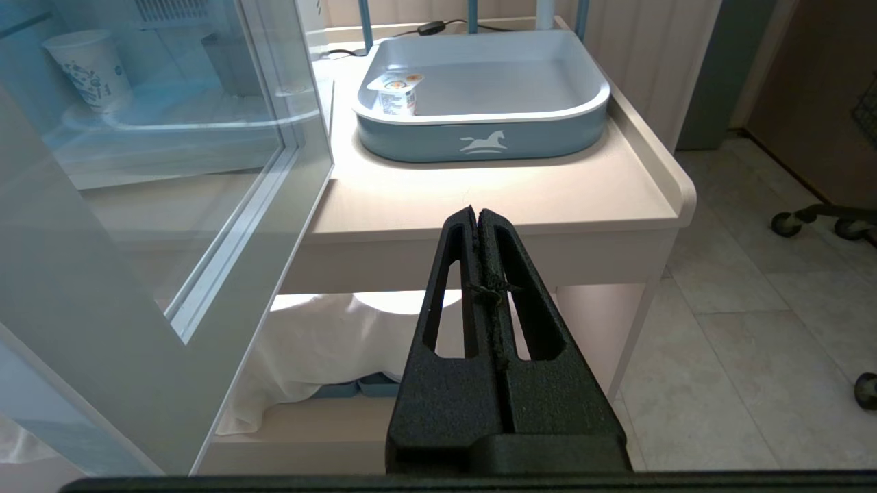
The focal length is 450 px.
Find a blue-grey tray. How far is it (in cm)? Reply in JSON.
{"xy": [479, 129], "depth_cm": 53.4}
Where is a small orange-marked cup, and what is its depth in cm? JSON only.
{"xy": [397, 96], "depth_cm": 58.7}
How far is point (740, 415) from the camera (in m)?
1.228
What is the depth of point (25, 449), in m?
0.816
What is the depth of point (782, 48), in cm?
200.9
